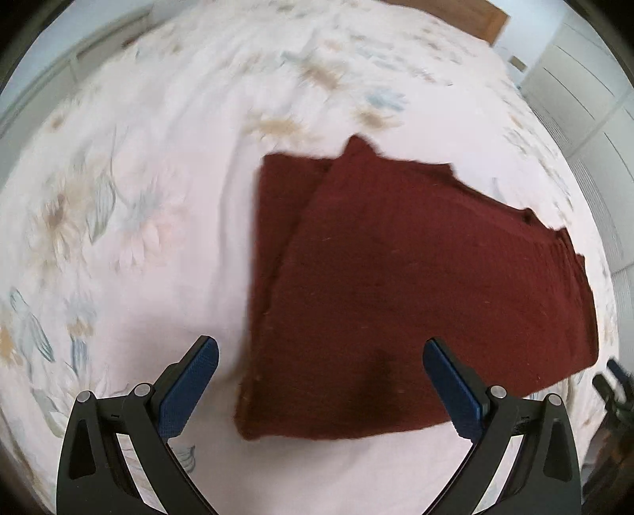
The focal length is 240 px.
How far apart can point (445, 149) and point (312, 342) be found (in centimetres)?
30.4

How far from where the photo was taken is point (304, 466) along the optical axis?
127 mm

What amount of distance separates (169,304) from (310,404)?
0.387 ft

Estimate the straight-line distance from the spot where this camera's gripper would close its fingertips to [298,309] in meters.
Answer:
0.02

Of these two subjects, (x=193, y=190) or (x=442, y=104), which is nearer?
(x=193, y=190)

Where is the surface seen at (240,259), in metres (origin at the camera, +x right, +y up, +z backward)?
(-0.057, 0.006, -0.171)

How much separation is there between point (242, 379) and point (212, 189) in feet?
0.50

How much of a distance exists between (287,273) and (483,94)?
30.70 inches

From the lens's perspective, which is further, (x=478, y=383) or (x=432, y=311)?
(x=432, y=311)

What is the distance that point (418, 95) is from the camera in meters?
0.33

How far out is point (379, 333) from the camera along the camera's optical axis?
0.472ft

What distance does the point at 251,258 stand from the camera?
17.3cm

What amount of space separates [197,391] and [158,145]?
0.815ft

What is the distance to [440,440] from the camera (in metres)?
0.15

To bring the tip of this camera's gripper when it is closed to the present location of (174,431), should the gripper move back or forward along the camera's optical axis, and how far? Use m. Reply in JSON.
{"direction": "back", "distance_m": 0.074}

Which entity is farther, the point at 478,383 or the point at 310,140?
the point at 310,140

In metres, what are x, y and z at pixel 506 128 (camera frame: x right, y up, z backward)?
(0.459, 0.340, -0.388)

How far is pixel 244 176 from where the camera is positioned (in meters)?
0.20

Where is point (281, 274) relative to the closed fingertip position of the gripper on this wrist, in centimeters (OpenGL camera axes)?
(-2.4, 3.0, -2.7)

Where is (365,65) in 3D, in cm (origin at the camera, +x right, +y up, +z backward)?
(8.9, 38.4, -33.8)

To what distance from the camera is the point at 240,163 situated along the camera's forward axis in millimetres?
201

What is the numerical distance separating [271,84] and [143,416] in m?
0.36

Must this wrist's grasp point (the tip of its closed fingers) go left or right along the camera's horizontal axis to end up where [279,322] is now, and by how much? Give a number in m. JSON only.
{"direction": "left", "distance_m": 0.023}

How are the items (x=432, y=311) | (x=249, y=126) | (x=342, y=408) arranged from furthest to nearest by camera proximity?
(x=249, y=126), (x=432, y=311), (x=342, y=408)

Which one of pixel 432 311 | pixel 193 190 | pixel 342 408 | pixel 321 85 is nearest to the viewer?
pixel 342 408

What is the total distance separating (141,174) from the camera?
0.593 feet

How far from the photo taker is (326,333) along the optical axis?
141 mm
